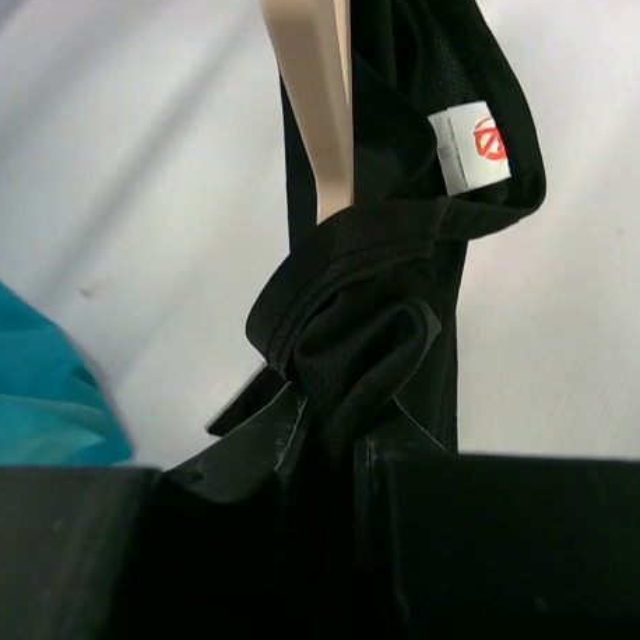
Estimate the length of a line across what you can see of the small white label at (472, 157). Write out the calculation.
Real size ≈ 2.9 cm
Edge pixels: (458, 104), (480, 187)
Size in pixels = √((480 - 458)² + (187 - 104)²) = 86 px
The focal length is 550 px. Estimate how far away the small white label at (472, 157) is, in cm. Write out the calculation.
Distance from the camera = focal length · real size / size in pixels = 550 · 2.9 / 86 = 18.5 cm
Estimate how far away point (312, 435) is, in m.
0.101
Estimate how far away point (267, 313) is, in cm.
11.7
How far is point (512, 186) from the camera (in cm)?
19.7
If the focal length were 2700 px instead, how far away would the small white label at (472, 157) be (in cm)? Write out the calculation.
Distance from the camera = focal length · real size / size in pixels = 2700 · 2.9 / 86 = 91.0 cm
